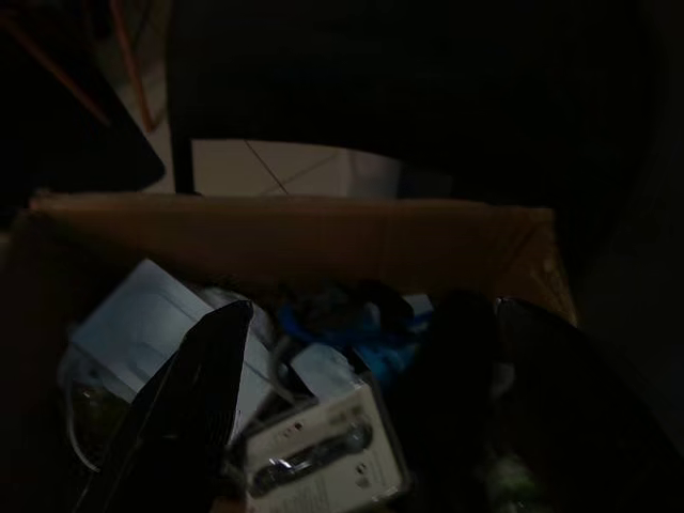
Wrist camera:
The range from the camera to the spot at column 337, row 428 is 0.333 metres.
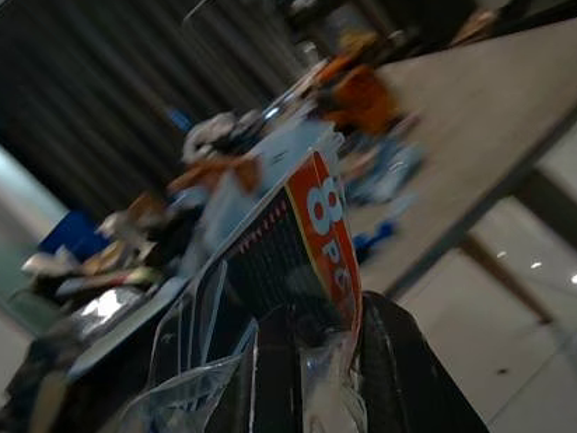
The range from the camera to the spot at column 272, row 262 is 0.121 metres.
